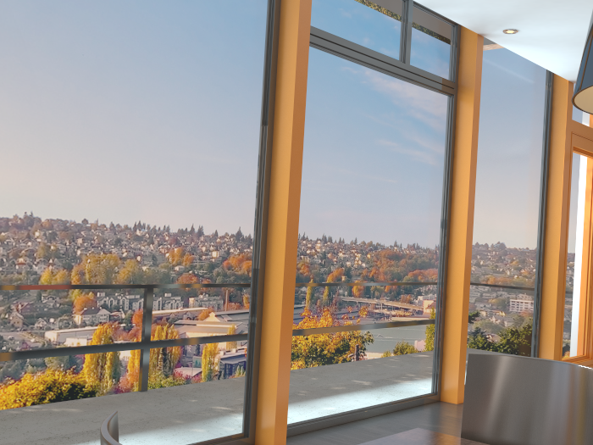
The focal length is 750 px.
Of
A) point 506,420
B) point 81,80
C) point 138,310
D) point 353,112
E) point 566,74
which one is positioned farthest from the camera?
point 566,74

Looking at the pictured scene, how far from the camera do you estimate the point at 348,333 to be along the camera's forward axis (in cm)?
546

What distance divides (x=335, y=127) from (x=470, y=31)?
74.6 inches

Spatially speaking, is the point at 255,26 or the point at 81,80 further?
the point at 255,26

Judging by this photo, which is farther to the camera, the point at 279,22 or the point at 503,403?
the point at 279,22

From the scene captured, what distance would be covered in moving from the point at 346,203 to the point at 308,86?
890 millimetres

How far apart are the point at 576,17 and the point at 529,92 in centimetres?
184

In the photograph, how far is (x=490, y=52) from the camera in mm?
6912

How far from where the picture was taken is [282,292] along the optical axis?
4.65 m

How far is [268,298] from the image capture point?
15.5 ft

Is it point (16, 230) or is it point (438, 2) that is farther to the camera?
point (438, 2)

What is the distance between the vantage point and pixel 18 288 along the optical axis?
11.8ft

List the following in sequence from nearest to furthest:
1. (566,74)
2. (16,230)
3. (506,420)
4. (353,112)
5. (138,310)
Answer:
(506,420)
(16,230)
(138,310)
(353,112)
(566,74)

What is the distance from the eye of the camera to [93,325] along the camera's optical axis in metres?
3.91

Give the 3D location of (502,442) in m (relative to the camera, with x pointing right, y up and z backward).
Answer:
(0.66, -0.70, -2.35)

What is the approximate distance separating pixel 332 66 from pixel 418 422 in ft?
8.77

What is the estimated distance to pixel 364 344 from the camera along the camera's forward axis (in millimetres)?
5602

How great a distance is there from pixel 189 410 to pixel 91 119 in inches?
68.4

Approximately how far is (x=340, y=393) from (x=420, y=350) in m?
1.06

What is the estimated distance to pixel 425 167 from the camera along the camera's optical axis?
20.2ft

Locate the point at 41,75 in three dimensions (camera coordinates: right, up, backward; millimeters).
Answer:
(-1214, 698, -3668)

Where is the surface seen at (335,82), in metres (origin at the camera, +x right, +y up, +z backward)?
(0.28, 0.98, -5.27)

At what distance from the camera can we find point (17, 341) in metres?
3.61
